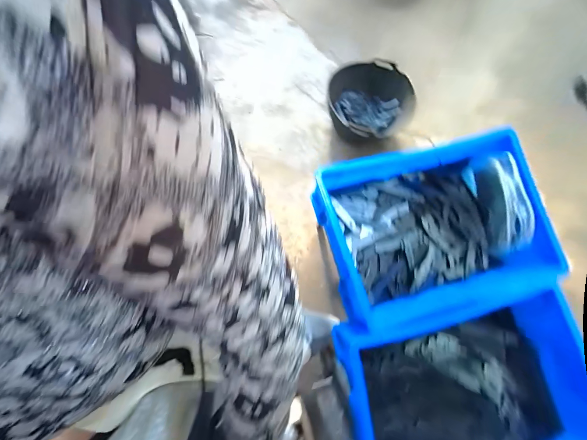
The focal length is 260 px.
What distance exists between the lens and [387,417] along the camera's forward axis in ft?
1.504

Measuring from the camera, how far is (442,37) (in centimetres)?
152.6

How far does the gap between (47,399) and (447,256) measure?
0.610m

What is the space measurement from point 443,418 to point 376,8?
1.985 metres

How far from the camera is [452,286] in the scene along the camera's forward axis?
528mm

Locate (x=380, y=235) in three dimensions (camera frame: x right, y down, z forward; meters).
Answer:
(0.179, 0.031, 0.535)

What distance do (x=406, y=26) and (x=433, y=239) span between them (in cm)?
160.8

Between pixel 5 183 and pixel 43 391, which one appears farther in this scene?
pixel 43 391

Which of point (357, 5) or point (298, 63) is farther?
point (357, 5)

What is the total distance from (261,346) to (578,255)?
68.68 inches

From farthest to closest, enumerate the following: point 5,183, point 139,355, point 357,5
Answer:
point 357,5
point 139,355
point 5,183

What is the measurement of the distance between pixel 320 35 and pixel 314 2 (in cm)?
18.6

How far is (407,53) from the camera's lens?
5.196 feet

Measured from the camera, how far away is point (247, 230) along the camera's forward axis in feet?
0.440

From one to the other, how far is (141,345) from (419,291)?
1.683ft

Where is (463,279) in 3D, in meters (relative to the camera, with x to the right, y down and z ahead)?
(0.353, 0.123, 0.538)

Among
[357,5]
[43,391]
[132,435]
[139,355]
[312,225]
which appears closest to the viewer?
[43,391]

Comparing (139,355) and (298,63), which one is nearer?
(139,355)

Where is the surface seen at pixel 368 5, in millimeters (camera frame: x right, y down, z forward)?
(453, -1298, 1573)

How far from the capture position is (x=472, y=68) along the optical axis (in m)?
1.509

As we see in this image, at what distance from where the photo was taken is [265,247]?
0.152m

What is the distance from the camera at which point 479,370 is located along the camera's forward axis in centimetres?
48.1

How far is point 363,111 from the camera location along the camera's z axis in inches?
52.53
